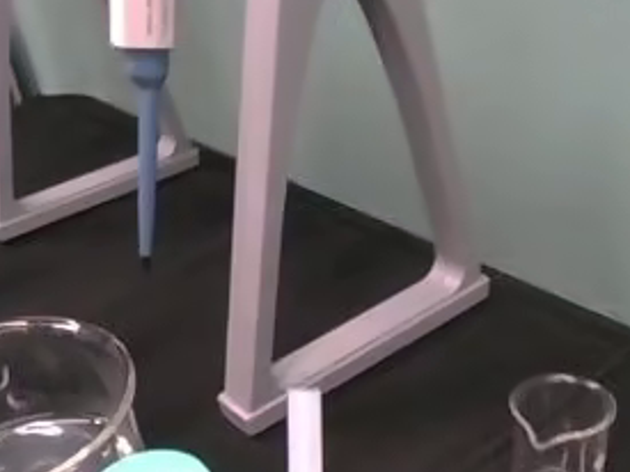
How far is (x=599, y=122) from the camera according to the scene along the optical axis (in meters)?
0.760

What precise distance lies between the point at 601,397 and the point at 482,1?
524mm

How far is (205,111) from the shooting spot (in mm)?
1244

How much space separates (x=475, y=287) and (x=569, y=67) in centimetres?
33.8

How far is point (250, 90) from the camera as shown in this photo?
37.2 cm

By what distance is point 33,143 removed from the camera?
2.488ft

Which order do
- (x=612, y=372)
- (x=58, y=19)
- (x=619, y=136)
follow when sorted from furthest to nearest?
(x=58, y=19)
(x=619, y=136)
(x=612, y=372)

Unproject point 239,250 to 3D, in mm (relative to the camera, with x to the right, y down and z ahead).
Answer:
(-33, 7, 395)

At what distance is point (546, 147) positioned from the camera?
81.1 cm

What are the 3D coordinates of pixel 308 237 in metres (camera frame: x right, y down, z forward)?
(-0.005, 0.002, 0.578)

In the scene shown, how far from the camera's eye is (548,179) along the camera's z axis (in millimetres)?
822

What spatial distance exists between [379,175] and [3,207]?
1.585 feet

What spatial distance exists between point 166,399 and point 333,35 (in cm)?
59.8

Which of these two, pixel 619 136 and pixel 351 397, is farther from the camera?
pixel 619 136

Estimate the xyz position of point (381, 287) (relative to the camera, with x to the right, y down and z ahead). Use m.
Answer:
(0.038, 0.031, 0.521)

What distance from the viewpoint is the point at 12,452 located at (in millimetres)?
303

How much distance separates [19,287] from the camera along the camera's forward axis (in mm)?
558

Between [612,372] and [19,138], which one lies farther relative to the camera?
[19,138]

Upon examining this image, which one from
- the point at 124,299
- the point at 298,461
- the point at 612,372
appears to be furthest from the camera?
the point at 124,299

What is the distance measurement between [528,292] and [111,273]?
251mm

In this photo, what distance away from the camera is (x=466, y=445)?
0.402 metres

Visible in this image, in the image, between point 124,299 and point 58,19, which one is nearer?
point 124,299

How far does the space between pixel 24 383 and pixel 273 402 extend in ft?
0.457
